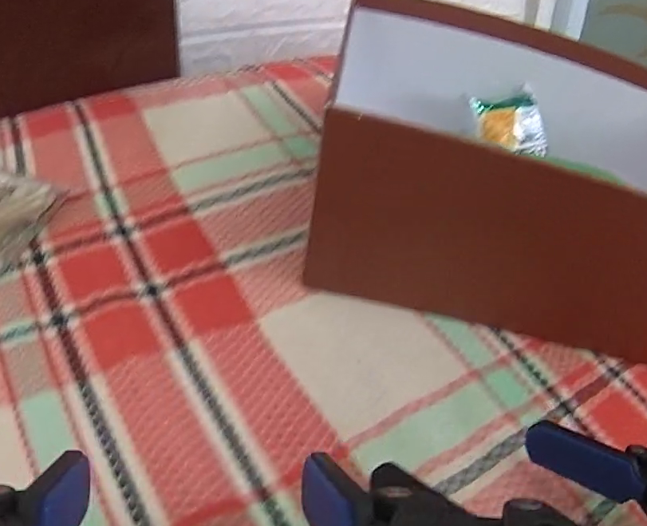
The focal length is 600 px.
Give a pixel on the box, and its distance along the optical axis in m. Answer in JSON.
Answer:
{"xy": [553, 259], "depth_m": 0.262}

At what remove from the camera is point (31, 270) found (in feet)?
0.951

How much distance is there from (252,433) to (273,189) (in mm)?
166

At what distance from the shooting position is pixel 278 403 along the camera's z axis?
25.0 cm

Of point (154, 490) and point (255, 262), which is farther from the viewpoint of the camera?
point (255, 262)

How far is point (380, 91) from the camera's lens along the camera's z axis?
40.5 cm

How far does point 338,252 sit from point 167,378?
99mm

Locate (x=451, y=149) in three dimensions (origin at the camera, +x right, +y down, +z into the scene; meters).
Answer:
(0.052, -0.045, 0.232)

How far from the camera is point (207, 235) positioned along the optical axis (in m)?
0.324

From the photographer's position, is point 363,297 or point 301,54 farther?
point 301,54

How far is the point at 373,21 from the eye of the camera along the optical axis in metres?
0.372

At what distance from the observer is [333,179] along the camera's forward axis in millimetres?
254

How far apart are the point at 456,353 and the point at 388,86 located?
0.665ft

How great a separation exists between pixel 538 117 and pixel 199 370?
28.1 cm

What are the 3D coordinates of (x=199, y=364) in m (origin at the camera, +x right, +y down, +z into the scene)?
(-0.055, 0.045, 0.259)

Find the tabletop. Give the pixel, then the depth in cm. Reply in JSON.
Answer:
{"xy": [130, 371], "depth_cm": 24.9}

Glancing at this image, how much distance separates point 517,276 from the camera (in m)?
0.273

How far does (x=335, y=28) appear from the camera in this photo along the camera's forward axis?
1.858 feet
